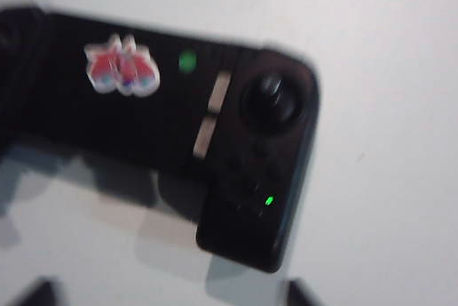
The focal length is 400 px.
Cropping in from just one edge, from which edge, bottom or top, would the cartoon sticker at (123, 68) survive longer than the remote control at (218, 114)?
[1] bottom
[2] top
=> [1] bottom
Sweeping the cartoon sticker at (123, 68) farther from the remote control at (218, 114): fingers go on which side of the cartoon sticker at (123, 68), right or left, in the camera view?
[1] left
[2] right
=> [2] right
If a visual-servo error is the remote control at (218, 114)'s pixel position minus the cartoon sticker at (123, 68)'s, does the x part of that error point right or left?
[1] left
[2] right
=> [2] right
